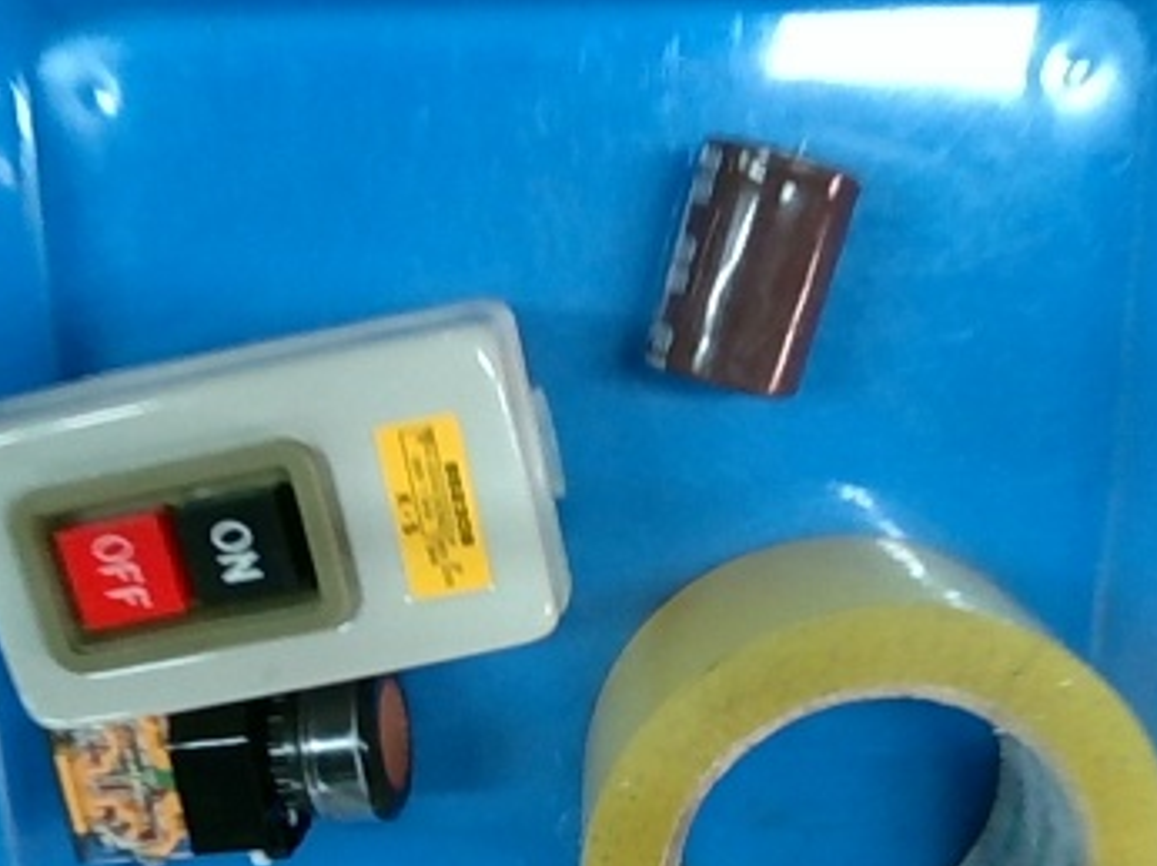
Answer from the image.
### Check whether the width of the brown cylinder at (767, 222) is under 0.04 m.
Yes.

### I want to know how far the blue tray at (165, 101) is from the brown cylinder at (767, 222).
0.116 m.

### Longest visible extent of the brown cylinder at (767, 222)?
0.042 m.

